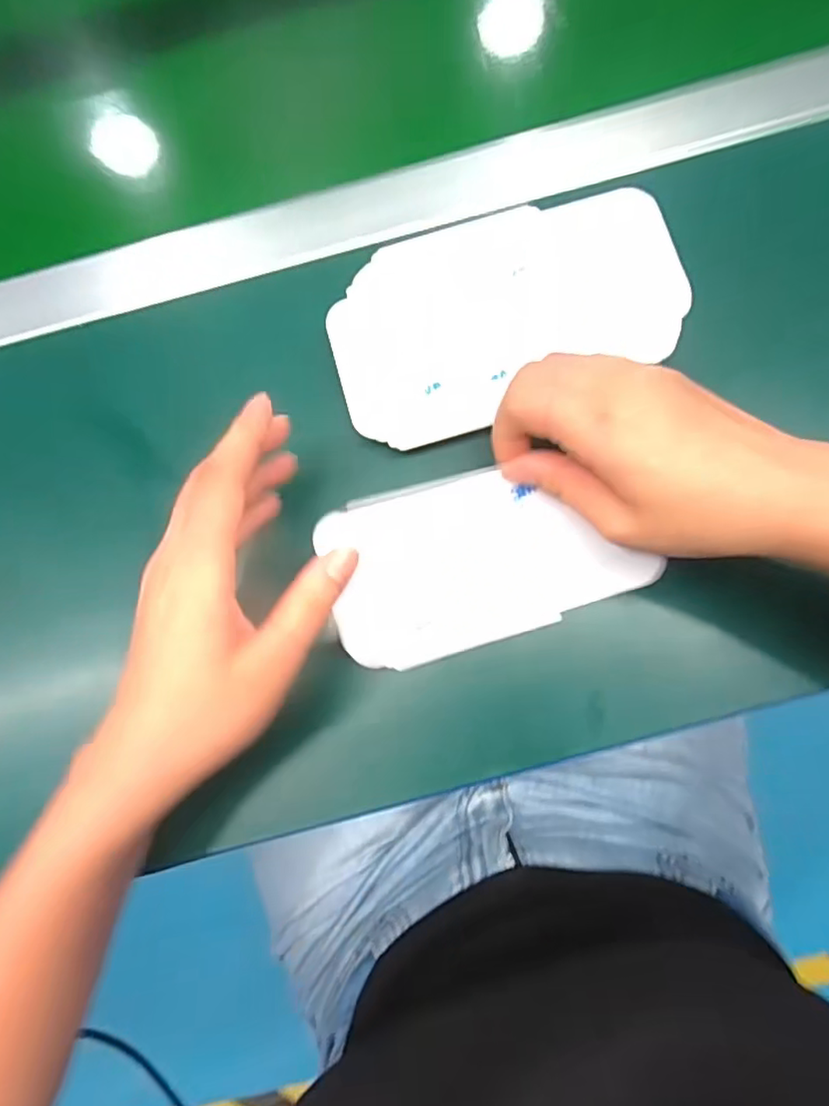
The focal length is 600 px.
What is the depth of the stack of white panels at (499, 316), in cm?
31.4
